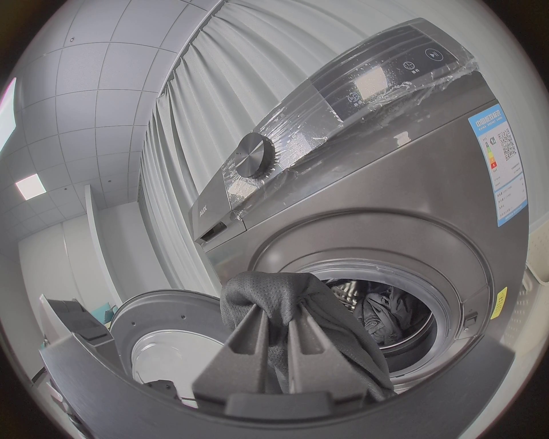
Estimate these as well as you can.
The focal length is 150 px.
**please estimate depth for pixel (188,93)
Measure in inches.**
40.0in

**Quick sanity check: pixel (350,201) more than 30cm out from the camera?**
no

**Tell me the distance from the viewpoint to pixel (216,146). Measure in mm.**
934mm

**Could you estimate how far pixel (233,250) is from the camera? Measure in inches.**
11.5in

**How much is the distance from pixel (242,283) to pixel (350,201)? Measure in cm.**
13.2cm

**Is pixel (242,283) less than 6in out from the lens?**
yes

